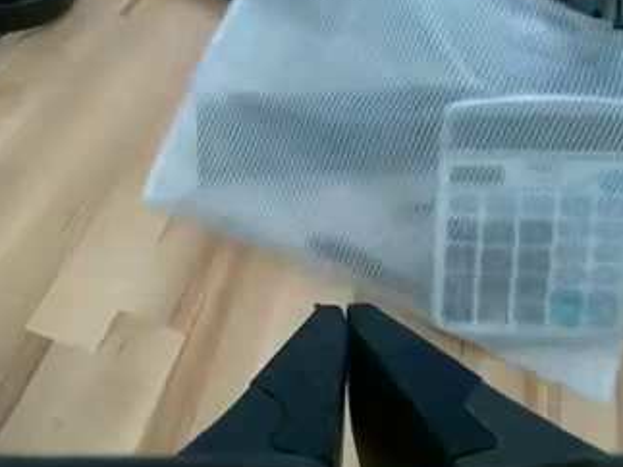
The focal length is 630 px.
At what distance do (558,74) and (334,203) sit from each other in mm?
153

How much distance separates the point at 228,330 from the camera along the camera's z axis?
0.378 m

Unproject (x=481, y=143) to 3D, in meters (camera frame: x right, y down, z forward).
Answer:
(0.096, -0.051, 0.356)

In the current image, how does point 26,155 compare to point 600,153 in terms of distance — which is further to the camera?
point 26,155

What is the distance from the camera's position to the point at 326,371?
76 mm

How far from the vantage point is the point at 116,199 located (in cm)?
42.3

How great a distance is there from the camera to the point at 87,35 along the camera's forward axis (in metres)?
0.521

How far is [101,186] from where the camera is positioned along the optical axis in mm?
427

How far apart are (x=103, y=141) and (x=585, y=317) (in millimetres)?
348

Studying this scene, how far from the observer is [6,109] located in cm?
45.3

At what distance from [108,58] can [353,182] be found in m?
0.249

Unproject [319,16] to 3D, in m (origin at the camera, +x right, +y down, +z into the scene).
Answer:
(0.004, -0.134, 0.384)

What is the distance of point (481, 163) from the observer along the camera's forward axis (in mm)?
360

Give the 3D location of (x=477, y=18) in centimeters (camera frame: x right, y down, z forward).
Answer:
(9.5, -12.4, 36.1)

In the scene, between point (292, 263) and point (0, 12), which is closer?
point (292, 263)

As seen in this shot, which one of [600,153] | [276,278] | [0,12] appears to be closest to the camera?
[600,153]

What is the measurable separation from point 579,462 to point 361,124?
14.04 inches

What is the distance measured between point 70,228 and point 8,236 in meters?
0.037

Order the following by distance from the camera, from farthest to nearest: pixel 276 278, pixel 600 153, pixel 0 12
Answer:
pixel 0 12 → pixel 276 278 → pixel 600 153

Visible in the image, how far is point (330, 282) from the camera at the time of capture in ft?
1.363

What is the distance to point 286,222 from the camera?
0.422 metres

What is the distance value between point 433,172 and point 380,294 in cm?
8.9

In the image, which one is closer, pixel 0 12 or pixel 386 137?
pixel 386 137
